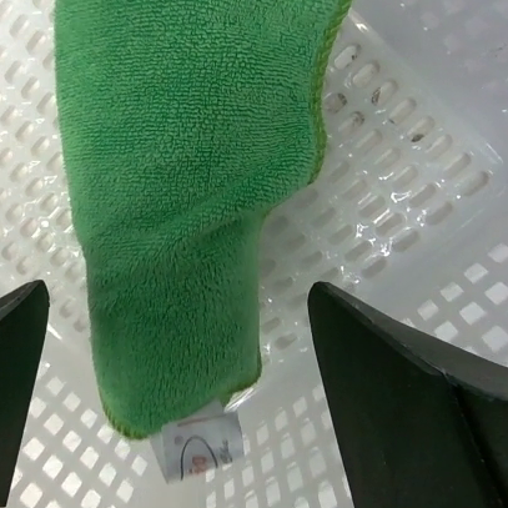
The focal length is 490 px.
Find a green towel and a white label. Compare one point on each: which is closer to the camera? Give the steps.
Green towel: at (195, 33), depth ~ 12.9 cm
White label: at (195, 444), depth ~ 15.3 cm
Compare the depths: 12.9 < 15.3
Closer to the camera: green towel
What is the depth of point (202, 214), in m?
0.139
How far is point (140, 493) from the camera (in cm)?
22.6
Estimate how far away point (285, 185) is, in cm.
14.2
